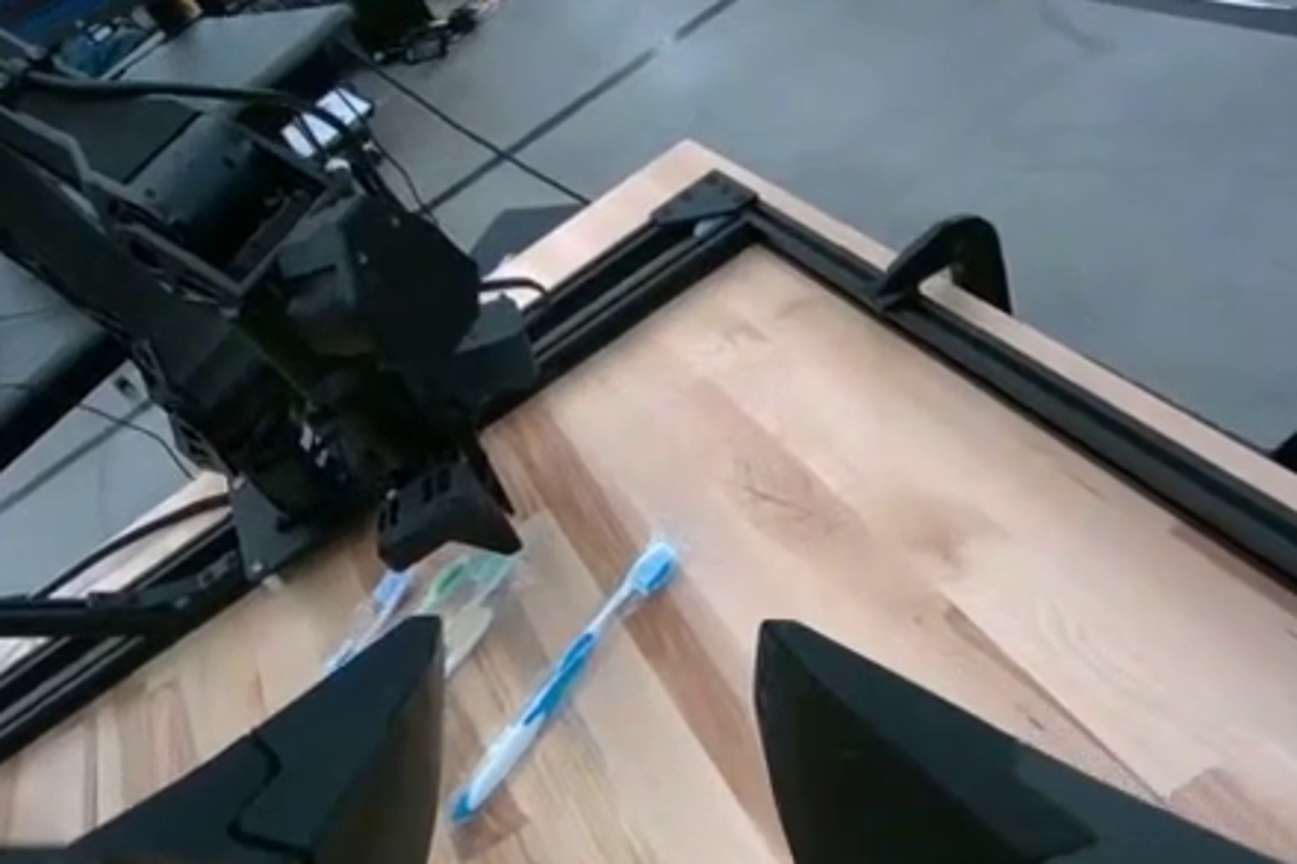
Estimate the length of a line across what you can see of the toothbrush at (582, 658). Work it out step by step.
True span ≈ 18.3 cm
Opposite edges: (453, 822), (671, 547)
Span in the image = √((671 − 453)² + (822 − 547)²) = 351 px
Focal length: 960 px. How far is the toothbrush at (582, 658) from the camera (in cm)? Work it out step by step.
Distance = focal length × true span / span in the image = 960 × 18.3 / 351 = 50.1 cm
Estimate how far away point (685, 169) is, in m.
0.774
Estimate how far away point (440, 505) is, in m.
0.452
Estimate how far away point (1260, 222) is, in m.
1.555
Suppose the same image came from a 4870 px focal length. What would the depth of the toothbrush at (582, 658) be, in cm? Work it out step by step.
Distance = focal length × true span / span in the image = 4870 × 18.3 / 351 = 253.9 cm
